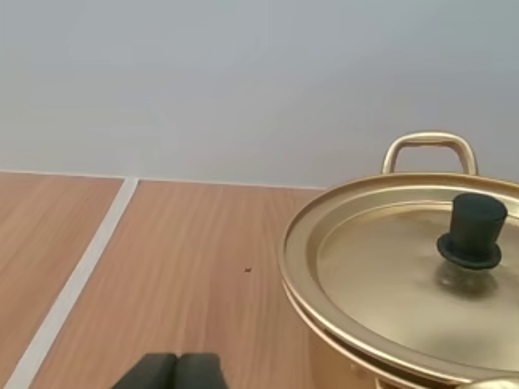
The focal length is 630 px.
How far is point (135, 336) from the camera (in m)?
0.342
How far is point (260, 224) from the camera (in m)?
0.448
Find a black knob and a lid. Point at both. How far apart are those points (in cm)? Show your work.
Black knob: pixel (468, 245), depth ≈ 26.7 cm
Lid: pixel (508, 280), depth ≈ 26.1 cm
Offset in the image plane ≈ 2.1 cm
Depth offset = 26.7 - 26.1 = 0.6 cm
Total distance = √(offset in the image plane² + depth offset²) = √(2.1² + 0.6²) = 2.2 cm
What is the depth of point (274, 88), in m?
0.460
